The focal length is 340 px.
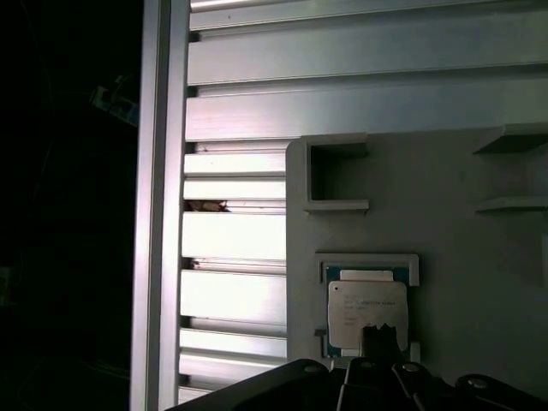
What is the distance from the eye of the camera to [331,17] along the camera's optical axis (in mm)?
203

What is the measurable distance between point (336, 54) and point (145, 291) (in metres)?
0.19

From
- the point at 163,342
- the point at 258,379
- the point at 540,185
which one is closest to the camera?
the point at 258,379

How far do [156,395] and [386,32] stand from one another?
0.26m

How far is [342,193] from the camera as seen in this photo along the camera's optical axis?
0.641ft

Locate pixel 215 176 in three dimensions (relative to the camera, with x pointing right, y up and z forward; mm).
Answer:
(-36, 22, 216)

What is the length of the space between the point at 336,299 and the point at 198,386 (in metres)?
0.11

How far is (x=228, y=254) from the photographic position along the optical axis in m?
0.21

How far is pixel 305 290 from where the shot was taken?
195mm

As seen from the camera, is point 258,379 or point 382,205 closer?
point 258,379

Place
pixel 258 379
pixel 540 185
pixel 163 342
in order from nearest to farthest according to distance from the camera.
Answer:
pixel 258 379
pixel 540 185
pixel 163 342

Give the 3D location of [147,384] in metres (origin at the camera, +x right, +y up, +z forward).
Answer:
(-0.078, -0.108, 0.211)

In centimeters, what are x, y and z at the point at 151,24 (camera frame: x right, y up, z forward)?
(-7.9, 12.3, 22.0)

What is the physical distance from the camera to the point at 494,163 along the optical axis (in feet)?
0.58

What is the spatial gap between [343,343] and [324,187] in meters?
0.09

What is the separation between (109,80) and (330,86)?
0.84 meters

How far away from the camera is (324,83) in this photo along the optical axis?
0.20 metres

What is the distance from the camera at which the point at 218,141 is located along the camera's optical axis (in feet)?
0.71

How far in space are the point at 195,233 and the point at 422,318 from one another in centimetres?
14.1

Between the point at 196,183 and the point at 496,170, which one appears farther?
the point at 196,183

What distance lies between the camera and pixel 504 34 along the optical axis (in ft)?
0.59

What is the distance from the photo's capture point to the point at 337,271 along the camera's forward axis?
186 millimetres
